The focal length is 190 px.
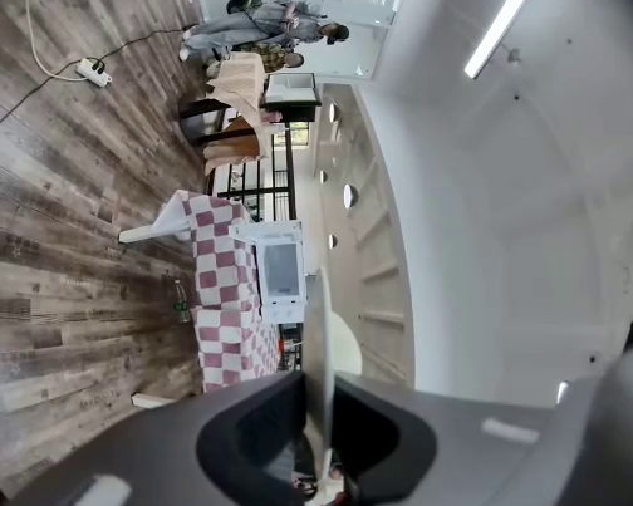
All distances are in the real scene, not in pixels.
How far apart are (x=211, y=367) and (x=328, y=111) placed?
590.7 cm

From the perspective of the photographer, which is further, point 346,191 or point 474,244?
point 346,191

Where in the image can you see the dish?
(320,333)

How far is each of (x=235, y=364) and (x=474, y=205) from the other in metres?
3.26

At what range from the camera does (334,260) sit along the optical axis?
6.36m

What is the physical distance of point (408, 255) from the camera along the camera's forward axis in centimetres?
201.8

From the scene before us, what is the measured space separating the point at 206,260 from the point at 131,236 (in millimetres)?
523

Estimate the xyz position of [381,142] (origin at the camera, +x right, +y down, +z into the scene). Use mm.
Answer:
(878, -1511, 2381)

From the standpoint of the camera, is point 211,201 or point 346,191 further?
point 346,191

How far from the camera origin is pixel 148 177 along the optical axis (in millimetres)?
1029

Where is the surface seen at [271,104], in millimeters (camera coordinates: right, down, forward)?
(-328, -1173, 1289)

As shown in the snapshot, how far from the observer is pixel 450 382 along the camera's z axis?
5.640 ft

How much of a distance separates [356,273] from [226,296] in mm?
5888

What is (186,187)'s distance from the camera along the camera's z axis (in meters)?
1.55

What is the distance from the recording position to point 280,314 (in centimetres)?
96.1

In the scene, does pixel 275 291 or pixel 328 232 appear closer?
pixel 275 291

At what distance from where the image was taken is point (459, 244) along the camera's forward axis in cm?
212.0

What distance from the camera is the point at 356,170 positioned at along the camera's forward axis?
5.54 metres
